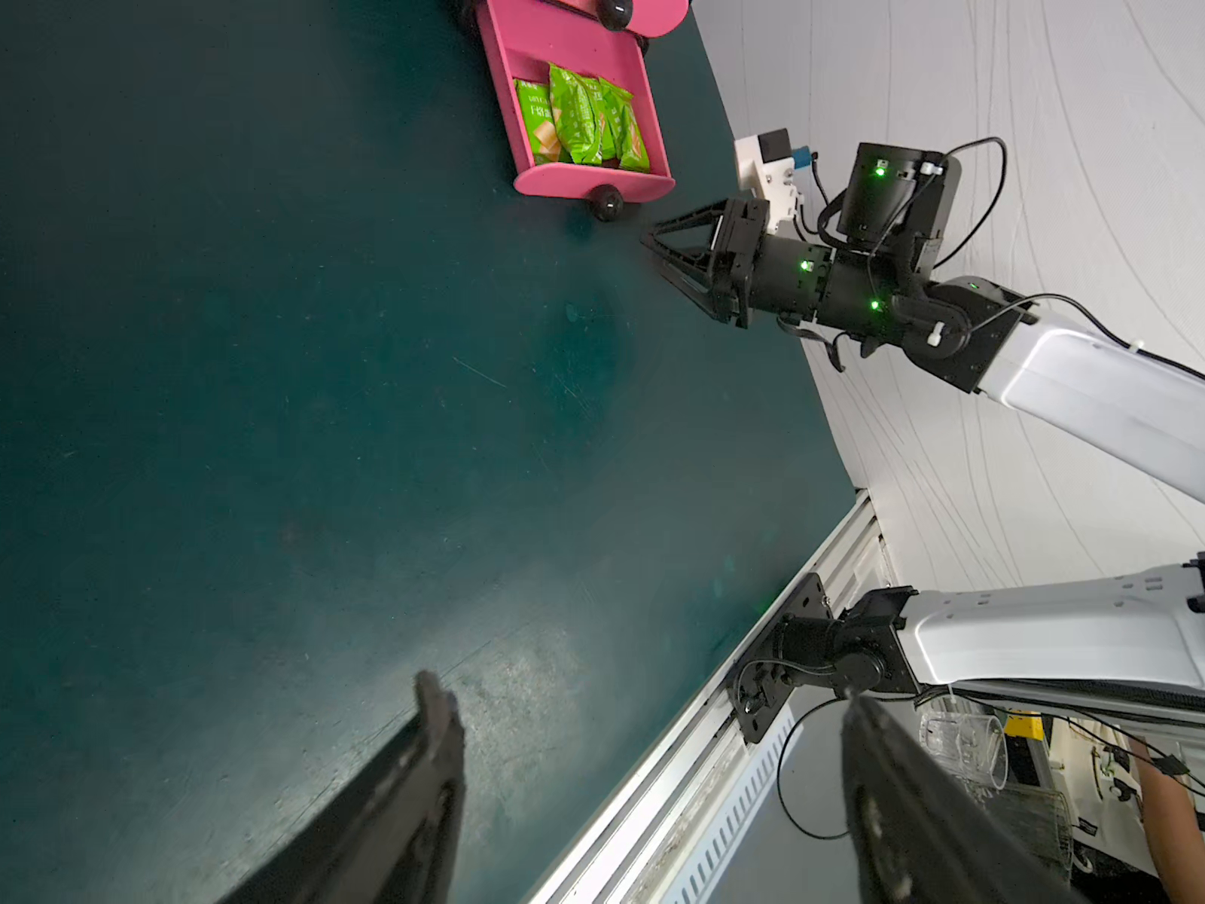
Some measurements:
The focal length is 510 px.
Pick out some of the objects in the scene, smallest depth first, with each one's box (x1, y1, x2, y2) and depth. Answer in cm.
- green snack packet: [515, 79, 562, 164], 41.6 cm
- green snack packet: [550, 63, 603, 165], 42.3 cm
- green snack packet: [599, 78, 650, 173], 46.8 cm

